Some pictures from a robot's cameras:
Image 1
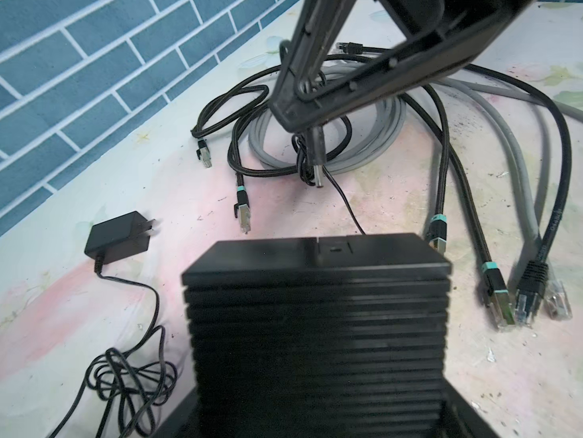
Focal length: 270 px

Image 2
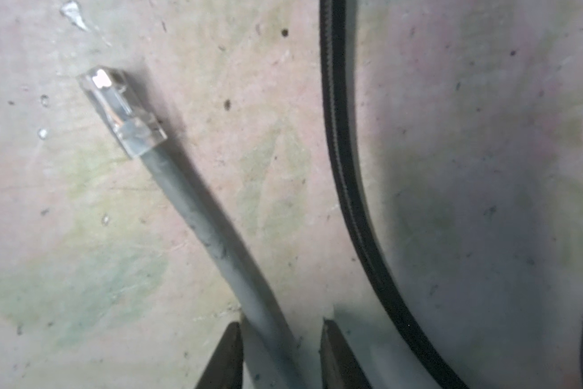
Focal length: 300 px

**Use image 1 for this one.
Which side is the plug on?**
right

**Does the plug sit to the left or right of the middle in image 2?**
left

